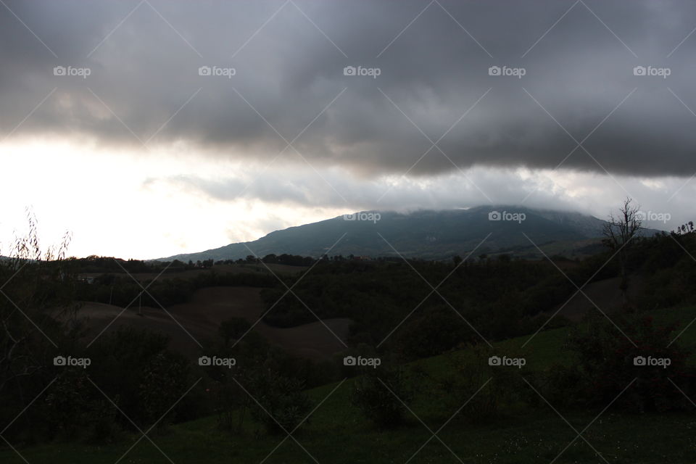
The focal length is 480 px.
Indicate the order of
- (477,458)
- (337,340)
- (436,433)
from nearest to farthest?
(477,458), (436,433), (337,340)

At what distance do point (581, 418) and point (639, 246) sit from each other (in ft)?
208

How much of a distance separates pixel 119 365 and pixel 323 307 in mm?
52568

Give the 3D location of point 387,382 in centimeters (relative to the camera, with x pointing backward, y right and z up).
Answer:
(-1486, 122, -463)

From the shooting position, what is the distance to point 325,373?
4209 centimetres

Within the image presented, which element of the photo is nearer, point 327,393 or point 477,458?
point 477,458

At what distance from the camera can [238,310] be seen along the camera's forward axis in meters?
75.8

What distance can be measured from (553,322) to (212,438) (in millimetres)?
39976

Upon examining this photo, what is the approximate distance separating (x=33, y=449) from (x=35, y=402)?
4.34m

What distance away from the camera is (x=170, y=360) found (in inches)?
938

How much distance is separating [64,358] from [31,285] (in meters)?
3.87

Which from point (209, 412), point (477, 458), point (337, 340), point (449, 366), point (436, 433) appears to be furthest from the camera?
point (337, 340)

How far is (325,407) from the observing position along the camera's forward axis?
22.2m

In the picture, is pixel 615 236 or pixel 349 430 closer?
pixel 349 430

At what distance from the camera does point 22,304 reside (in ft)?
57.7

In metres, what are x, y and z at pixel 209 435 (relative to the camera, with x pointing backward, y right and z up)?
(-16.02, -4.60, -6.74)

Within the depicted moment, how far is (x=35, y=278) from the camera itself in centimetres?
1795

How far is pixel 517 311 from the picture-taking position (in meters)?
54.6

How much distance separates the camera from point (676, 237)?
6191 centimetres

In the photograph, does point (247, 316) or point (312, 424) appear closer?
point (312, 424)

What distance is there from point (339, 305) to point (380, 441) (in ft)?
206

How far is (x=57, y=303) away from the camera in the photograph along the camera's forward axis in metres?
19.4

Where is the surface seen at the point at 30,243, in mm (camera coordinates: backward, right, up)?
(-18672, -12261, -434)
